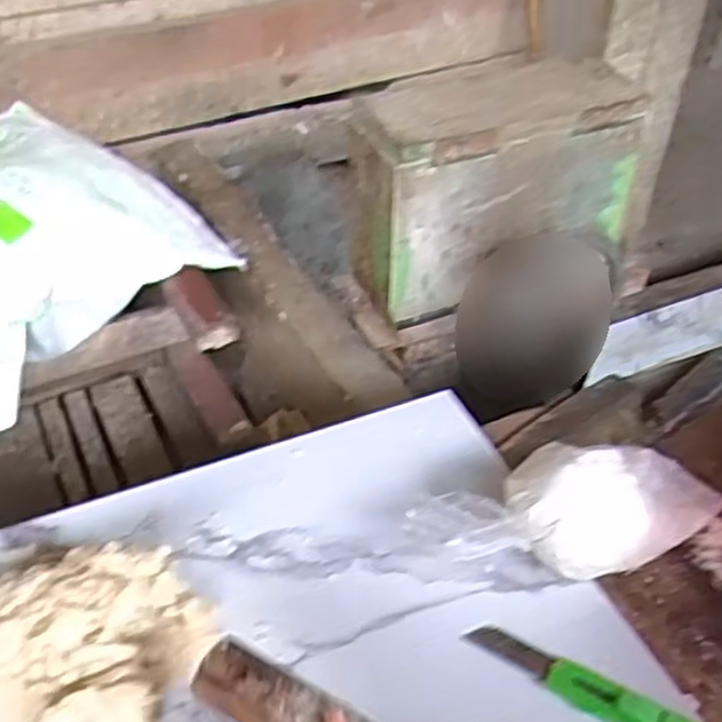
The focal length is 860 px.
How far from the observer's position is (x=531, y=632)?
533mm

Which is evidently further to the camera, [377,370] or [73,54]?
[73,54]

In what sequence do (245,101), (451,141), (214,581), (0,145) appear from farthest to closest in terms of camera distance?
1. (245,101)
2. (0,145)
3. (451,141)
4. (214,581)

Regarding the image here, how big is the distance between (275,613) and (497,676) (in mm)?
145

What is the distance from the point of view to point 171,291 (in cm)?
106.6

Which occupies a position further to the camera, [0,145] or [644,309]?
[644,309]

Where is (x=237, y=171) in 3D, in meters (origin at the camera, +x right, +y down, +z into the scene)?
(-0.233, -0.357, 1.629)

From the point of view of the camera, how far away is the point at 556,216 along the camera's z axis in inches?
41.87

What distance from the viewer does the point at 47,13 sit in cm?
143.1

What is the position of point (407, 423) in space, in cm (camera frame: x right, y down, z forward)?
(3.7, 4.9, 66.5)

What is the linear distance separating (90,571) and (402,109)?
65.7 centimetres

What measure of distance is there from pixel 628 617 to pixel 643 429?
0.580 ft

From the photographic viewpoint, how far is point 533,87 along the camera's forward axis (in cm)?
100.8

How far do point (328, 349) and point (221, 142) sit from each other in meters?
0.674

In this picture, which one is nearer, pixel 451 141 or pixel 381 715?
pixel 381 715

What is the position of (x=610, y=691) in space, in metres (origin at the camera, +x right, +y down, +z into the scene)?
(0.145, 0.192, 0.489)

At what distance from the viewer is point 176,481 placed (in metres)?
0.642

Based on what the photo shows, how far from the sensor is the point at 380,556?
1.892 feet

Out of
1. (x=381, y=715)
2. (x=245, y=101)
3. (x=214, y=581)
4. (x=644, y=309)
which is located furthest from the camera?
(x=644, y=309)

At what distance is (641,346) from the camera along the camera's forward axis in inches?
74.54

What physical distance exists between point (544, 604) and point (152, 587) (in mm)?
246

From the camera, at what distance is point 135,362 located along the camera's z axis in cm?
127.6

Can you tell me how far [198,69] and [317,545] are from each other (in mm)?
1236
